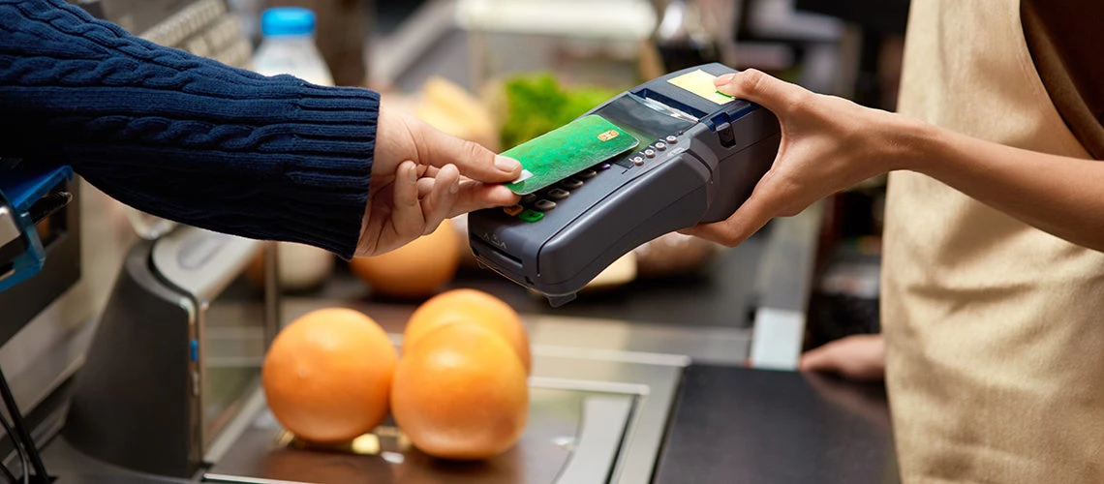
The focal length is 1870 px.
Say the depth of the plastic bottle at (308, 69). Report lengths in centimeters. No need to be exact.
About 147 centimeters.

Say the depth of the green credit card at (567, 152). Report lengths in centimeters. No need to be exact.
About 105 centimeters.

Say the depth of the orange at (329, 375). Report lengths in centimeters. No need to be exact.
About 118 centimeters.

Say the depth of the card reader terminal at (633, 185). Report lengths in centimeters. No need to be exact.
About 103 centimeters.

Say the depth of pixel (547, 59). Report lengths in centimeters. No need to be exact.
About 194 centimeters.

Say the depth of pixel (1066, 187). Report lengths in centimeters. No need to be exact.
About 106 centimeters.

